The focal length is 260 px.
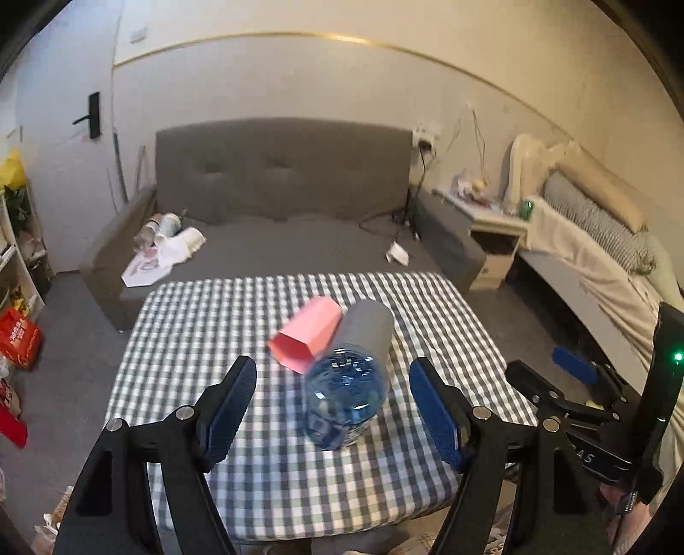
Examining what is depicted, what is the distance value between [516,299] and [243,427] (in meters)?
1.64

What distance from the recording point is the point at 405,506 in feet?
0.64

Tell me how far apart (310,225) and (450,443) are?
3.507ft

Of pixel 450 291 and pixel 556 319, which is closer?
pixel 450 291

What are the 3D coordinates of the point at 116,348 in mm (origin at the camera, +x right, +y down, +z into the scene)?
(-909, 234, 809)

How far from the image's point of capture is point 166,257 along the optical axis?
2.596ft

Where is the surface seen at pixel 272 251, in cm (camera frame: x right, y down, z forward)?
(-21.4, -14.7, 90.4)

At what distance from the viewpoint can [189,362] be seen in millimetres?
305

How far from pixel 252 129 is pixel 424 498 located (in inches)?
47.18

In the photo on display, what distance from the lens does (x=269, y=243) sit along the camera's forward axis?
3.084 feet

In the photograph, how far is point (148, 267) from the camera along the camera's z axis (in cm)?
76.7

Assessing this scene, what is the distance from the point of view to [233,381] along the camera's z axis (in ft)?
0.29

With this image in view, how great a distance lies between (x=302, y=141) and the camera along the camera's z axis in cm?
96.0

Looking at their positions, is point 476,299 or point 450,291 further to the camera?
point 476,299

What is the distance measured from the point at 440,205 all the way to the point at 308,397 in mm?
1087

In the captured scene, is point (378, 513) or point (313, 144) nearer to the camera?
point (378, 513)

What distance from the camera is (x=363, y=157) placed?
103.3cm
